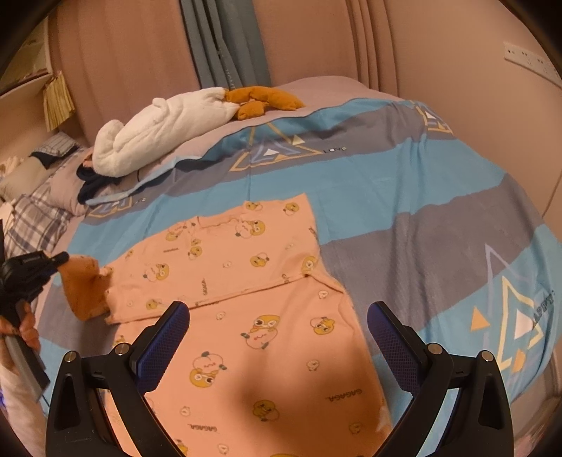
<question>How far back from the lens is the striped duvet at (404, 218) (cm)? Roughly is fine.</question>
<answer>28 centimetres</answer>
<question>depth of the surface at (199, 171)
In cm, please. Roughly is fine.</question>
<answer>57 centimetres</answer>
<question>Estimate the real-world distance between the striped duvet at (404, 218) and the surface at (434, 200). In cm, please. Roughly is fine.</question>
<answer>10 centimetres</answer>
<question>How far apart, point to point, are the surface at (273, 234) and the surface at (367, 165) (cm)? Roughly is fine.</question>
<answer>27 centimetres</answer>
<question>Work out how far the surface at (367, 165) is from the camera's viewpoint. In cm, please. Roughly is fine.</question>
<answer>43 centimetres</answer>
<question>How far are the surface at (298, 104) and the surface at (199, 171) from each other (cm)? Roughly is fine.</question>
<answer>46 centimetres</answer>
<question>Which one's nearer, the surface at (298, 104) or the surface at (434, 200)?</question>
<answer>the surface at (434, 200)</answer>
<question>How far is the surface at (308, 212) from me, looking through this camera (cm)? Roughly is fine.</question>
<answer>35 centimetres</answer>
